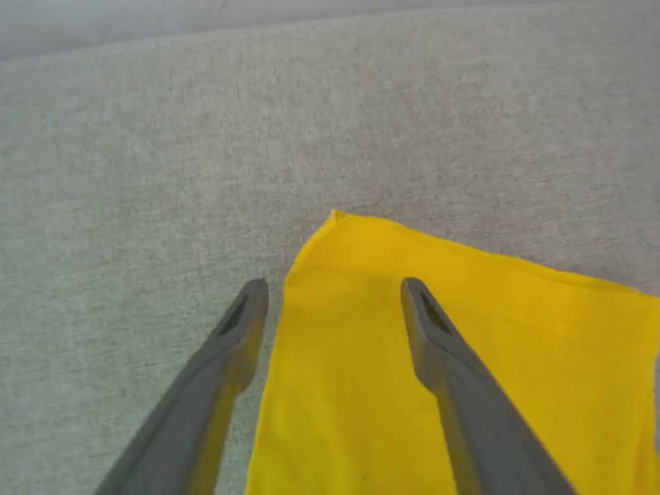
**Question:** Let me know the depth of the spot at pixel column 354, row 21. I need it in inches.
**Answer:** 5.5 inches

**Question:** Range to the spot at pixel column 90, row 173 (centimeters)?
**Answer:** 12.8 centimeters

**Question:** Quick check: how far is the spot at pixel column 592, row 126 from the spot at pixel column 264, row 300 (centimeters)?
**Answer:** 14.8 centimeters

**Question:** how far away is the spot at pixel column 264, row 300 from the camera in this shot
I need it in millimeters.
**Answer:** 98 millimeters

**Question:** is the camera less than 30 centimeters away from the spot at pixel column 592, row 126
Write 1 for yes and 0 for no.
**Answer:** 1

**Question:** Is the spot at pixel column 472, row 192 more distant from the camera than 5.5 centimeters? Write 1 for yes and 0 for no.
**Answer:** 1

